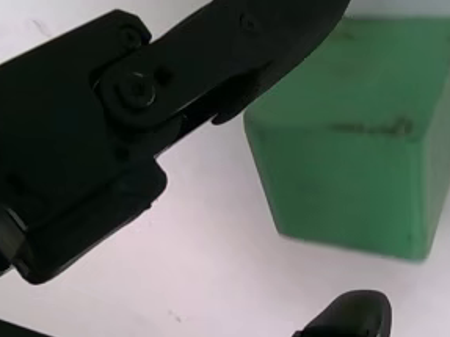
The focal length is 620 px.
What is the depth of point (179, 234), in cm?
33.2
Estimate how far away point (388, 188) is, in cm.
15.7
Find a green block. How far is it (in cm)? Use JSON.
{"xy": [355, 137], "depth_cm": 14.8}
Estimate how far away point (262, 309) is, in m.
0.36
